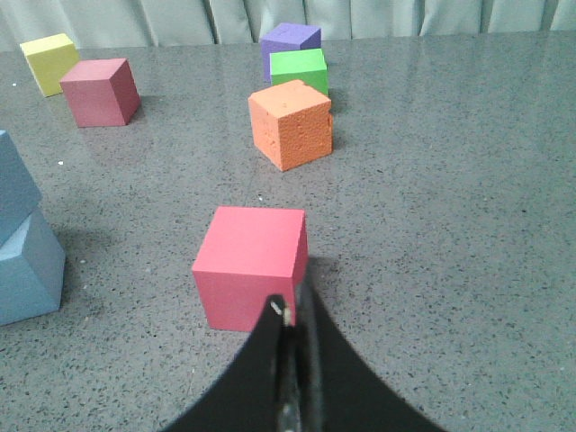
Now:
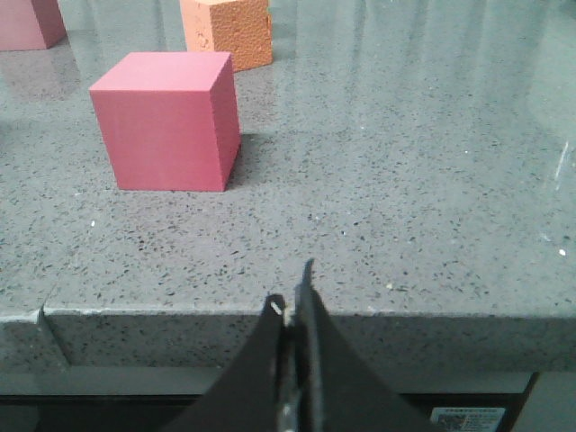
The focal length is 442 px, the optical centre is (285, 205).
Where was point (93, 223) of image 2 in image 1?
[193, 371]
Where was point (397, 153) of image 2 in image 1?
[452, 294]
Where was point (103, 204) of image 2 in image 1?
[199, 347]
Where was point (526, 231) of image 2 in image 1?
[566, 409]
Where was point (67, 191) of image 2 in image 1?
[167, 327]
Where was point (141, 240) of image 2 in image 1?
hidden
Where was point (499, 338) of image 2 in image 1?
out of view
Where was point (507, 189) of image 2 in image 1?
[553, 352]
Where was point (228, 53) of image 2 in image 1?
[302, 211]
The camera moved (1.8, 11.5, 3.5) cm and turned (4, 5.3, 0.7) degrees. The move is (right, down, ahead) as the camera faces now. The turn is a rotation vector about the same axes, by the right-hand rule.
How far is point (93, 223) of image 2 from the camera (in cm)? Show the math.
In image 1: (193, 371)
Lens distortion: small
Without the rotation = (193, 371) rotated by (-4, -5.3, -0.7) degrees = (148, 413)
Shift in y = 413 - 223 = 190 px
Pixels from centre = 413 - 205 = 208 px
Depth = (focal length * move down - pixels from centre * move ahead) / shift = (442 * 11.5 - 208 * 3.5) / 190 = (5083 - 728) / 190 = 4355 / 190 = 22.9 cm
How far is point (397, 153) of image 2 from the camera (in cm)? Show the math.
In image 1: (452, 294)
Lens distortion: small
Without the rotation = (452, 294) rotated by (-4, -5.3, -0.7) degrees = (410, 322)
Shift in y = 322 - 153 = 169 px
Pixels from centre = 322 - 205 = 117 px
Depth = (focal length * move down - pixels from centre * move ahead) / shift = (442 * 11.5 - 117 * 3.5) / 169 = (5083 - 409.5) / 169 = 4673.5 / 169 = 27.7 cm
